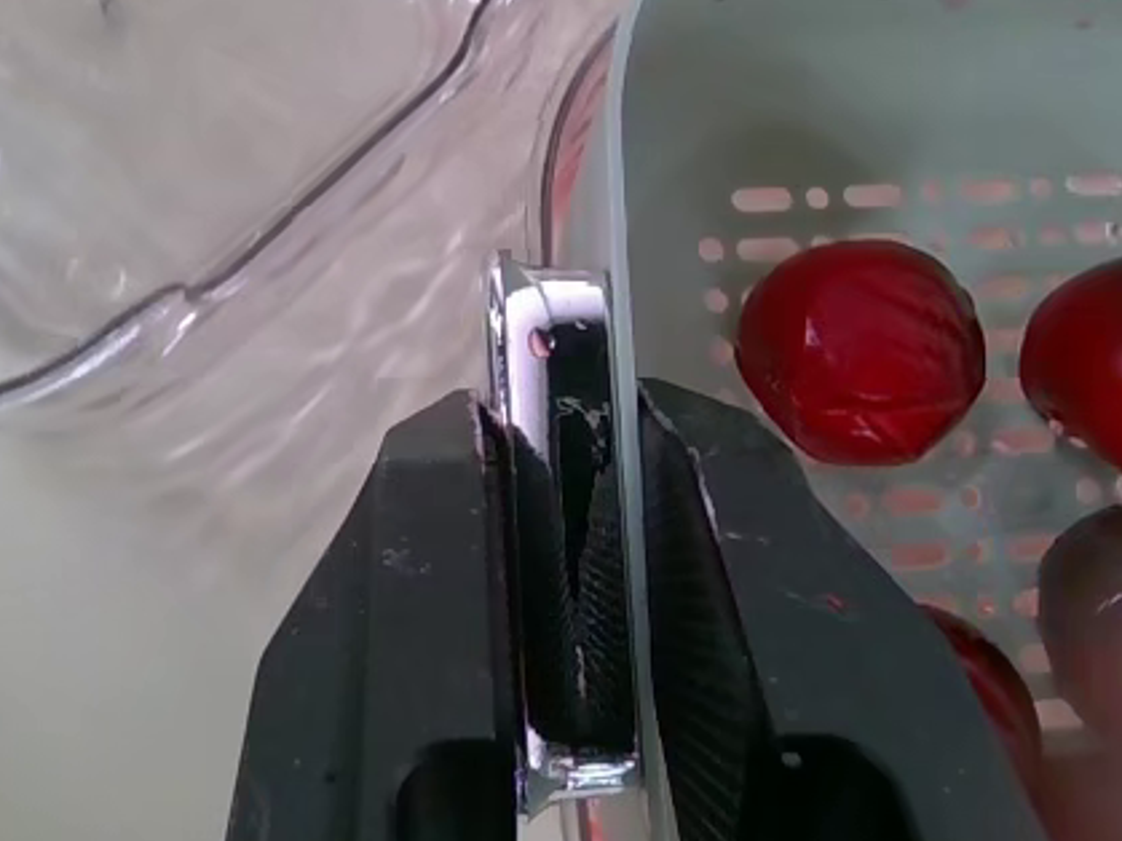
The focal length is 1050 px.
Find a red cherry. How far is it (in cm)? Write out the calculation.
Position in the image: (858, 333)
Endpoints: (787, 261), (938, 435)
Apparent size = sqrt((938 - 787)**2 + (435 - 261)**2) = 230 px
Real size ~ 3.0 cm
Depth = focal length * real size / apparent size = 1050 * 3.0 / 230 = 13.7 cm
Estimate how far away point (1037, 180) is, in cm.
15.7
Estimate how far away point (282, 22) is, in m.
0.213
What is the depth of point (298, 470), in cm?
19.7
